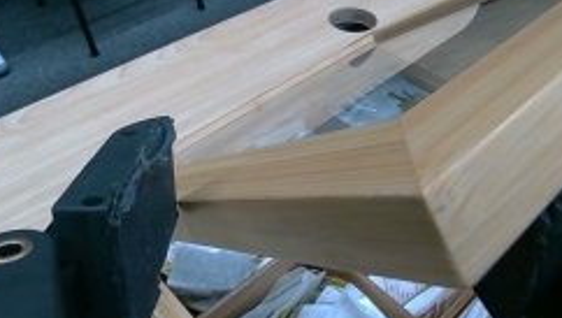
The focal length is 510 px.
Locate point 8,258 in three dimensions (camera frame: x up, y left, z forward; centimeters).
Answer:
(-1.5, 4.0, 7.4)

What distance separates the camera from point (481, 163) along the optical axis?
0.229ft

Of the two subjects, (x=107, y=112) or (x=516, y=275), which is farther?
(x=107, y=112)

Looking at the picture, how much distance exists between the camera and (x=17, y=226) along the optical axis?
0.335m

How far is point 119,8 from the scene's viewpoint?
1.902 m

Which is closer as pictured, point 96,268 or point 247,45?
point 96,268

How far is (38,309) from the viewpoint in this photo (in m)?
0.063

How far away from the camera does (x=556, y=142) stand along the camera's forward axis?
0.079 meters

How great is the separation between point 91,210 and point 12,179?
33.5 cm

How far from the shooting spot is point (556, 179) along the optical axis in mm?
79

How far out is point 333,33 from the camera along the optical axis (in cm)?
50.4

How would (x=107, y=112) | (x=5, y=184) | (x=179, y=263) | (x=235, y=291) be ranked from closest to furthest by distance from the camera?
(x=235, y=291), (x=179, y=263), (x=5, y=184), (x=107, y=112)

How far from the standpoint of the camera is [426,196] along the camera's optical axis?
65 mm

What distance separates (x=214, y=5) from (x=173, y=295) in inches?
72.01

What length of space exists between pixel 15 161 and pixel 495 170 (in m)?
0.385

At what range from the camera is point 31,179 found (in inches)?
14.40

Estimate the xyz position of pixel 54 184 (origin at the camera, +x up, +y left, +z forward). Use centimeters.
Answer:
(-1.9, 16.4, 36.2)

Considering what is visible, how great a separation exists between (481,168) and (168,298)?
175mm

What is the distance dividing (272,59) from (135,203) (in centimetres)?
40.2

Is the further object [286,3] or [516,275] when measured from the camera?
[286,3]

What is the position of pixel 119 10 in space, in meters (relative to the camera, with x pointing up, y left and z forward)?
(0.558, 0.607, 1.893)

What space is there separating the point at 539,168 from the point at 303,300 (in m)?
0.162

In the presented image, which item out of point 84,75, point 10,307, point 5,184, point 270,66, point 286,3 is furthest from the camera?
point 84,75
